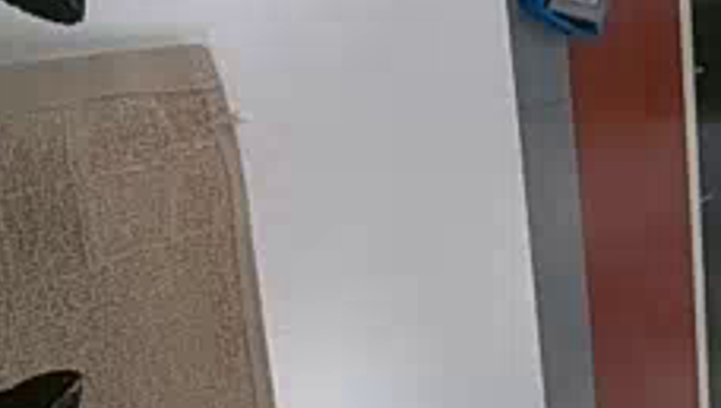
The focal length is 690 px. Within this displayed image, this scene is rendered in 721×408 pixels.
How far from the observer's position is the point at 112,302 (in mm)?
246

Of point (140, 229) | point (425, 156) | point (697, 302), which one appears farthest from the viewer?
point (697, 302)

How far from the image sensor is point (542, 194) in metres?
1.936

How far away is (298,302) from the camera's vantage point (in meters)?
0.307

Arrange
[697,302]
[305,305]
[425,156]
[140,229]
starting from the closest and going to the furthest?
[140,229] → [305,305] → [425,156] → [697,302]

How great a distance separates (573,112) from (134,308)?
1983 mm

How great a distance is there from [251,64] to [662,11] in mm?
2564

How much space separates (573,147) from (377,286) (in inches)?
72.96

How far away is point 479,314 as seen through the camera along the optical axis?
1.294 feet

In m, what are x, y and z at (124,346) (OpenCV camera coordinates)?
(-0.086, 0.052, 0.250)

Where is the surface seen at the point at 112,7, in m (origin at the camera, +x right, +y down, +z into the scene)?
(-0.089, -0.071, 0.244)

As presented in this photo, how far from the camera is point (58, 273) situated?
23.2cm

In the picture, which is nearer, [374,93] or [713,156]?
[374,93]

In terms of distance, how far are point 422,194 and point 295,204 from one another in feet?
0.268

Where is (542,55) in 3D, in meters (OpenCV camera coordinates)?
(0.509, -0.418, 1.919)

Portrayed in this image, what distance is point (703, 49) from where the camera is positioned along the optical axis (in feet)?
9.117

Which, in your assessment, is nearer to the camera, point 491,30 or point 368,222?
point 368,222

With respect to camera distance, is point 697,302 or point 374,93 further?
point 697,302

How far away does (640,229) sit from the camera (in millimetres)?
2404

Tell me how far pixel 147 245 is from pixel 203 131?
0.160ft

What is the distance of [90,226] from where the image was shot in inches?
9.39

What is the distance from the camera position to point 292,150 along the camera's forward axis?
0.988 feet

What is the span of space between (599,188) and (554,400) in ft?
2.218
